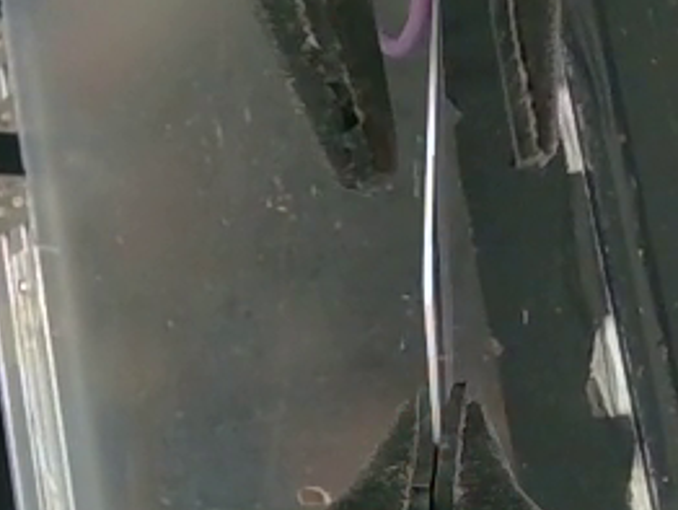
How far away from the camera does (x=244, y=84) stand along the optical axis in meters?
0.55

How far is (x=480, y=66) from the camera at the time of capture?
429 millimetres

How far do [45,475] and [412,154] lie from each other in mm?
413

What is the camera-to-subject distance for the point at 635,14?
375 mm

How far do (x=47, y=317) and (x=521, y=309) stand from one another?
0.41 metres

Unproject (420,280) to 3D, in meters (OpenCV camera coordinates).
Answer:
(0.037, 0.012, 0.459)

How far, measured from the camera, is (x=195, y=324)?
59.5cm

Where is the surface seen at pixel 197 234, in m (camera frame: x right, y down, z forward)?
(-0.077, -0.011, 0.590)

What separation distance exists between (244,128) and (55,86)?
21.0cm

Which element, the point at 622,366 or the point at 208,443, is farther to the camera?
the point at 208,443

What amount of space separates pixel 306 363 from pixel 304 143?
111 millimetres

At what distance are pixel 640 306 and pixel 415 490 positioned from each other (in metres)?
0.29

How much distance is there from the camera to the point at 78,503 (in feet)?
2.31

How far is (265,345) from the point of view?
1.790 feet

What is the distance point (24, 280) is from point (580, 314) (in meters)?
0.48

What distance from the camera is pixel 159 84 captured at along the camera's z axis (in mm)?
614

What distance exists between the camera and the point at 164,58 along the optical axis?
0.61 meters

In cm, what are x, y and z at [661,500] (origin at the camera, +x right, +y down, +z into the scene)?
(12.1, 9.3, 36.9)

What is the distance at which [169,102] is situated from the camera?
1.988 ft
